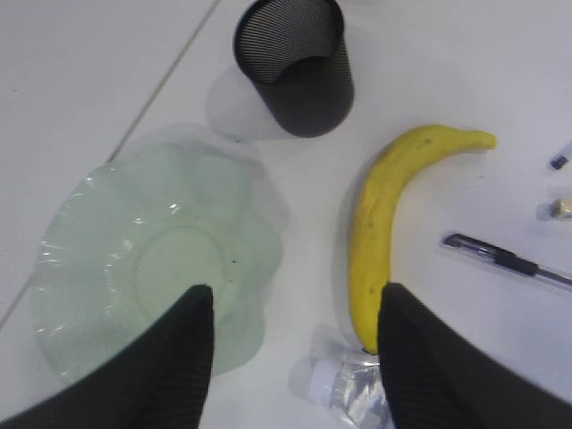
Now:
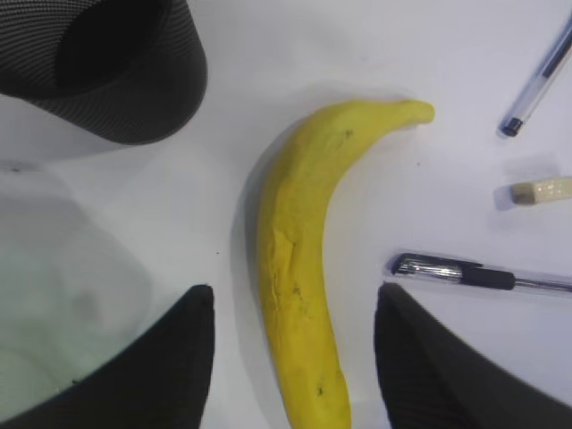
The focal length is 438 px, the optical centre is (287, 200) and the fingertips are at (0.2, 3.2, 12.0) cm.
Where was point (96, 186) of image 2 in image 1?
[275, 157]
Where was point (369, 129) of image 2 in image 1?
[444, 142]
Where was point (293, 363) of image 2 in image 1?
[359, 268]
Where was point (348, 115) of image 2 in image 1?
[430, 131]
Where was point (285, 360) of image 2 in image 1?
[354, 265]
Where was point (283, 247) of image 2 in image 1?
[369, 199]
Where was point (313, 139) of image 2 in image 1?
[403, 142]
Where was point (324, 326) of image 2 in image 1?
[384, 252]
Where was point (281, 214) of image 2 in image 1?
[372, 179]
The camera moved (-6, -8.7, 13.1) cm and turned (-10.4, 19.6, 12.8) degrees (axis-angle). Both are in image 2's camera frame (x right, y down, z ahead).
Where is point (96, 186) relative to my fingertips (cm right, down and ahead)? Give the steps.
Same point in image 1: (275, 157)
Lens distortion: small
With the camera's turn undone = (275, 157) rotated by (10.4, -19.6, -12.8) degrees = (95, 90)
Parallax in y = 90 - 186 = -96 px
Pixels from centre = 90 - 200 = -110 px
Depth = (focal length · move down - pixels from centre · move ahead) / parallax = (438 · (-8.7) - (-110) · 13.1) / (-96) = (-3810.6 - (-1441)) / (-96) = -2369.6 / (-96) = 24.7 cm
Right of the camera ≈ -10.6 cm
Down from the camera ≈ -0.8 cm
From the fingertips = (right, down, depth) - fingertips = (-10.6, -0.8, 24.7) - (0.2, 3.2, 12.0) = (-10.8, -4.0, 12.7) cm
Would the fingertips close on that exact spot? no
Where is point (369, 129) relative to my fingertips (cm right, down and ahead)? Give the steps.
Same point in image 1: (444, 142)
Lens distortion: small
With the camera's turn undone = (444, 142) rotated by (10.4, -19.6, -12.8) degrees = (267, 47)
Parallax in x = 267 - 369 = -102 px
Pixels from centre = 267 - 287 = -20 px
Depth = (focal length · move right - pixels from centre · move ahead) / parallax = (438 · (-6) - (-20) · 13.1) / (-102) = (-2628 - (-262)) / (-102) = -2366 / (-102) = 23.2 cm
Right of the camera = (x - centre x) · depth / focal length = (369 - 287) · 23.2 / 438 = 4.3 cm
Down from the camera = (y - centre y) · depth / focal length = (129 - 200) · 23.2 / 438 = -3.8 cm
From the fingertips = (right, down, depth) - fingertips = (4.3, -3.8, 23.2) - (0.2, 3.2, 12.0) = (4.1, -7.0, 11.2) cm
Would the fingertips close on that exact spot? no
